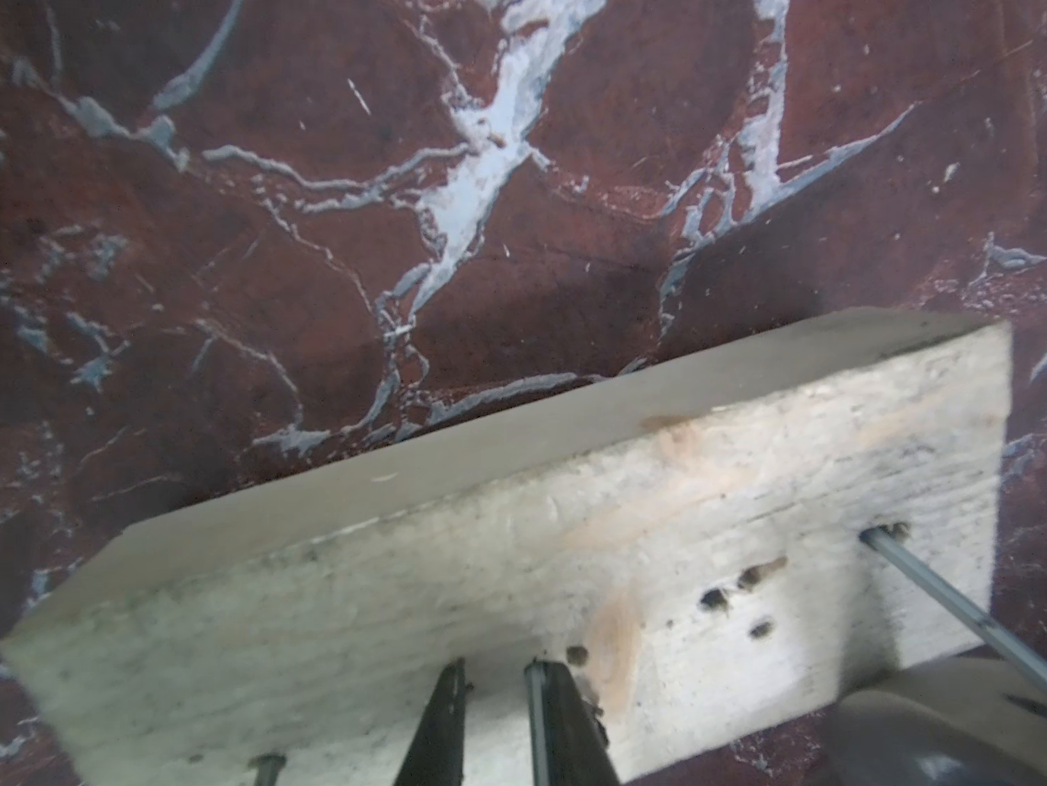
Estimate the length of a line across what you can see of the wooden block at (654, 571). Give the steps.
True span: about 19.5 cm
Edge pixels: (68, 752), (999, 466)
Span in pixels = sqrt((999 - 68)^2 + (752 - 466)^2) = 974 px
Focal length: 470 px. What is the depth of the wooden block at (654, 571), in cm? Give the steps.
Distance from the camera = focal length * true span / span in pixels = 470 * 19.5 / 974 = 9.4 cm
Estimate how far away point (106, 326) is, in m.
0.116
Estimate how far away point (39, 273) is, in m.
0.113
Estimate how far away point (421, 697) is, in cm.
9.6
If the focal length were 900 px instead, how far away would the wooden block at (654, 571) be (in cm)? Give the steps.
Distance from the camera = focal length * true span / span in pixels = 900 * 19.5 / 974 = 18.0 cm
